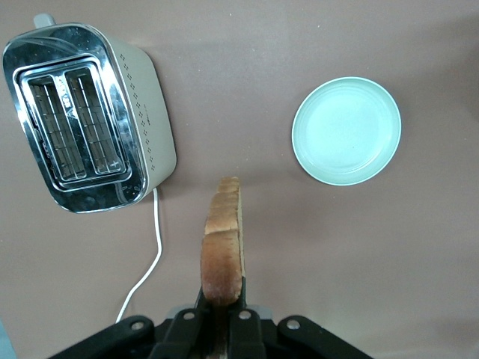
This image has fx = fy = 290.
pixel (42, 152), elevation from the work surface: 7.2 in.
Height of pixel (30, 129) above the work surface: 7.2 in.
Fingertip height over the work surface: 16.8 in.
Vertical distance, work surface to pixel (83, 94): 6.8 in.
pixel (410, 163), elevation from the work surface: 0.0 in.
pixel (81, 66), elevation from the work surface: 7.3 in.
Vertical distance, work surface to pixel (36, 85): 6.8 in.
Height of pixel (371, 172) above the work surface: 0.6 in.
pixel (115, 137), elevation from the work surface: 7.3 in.
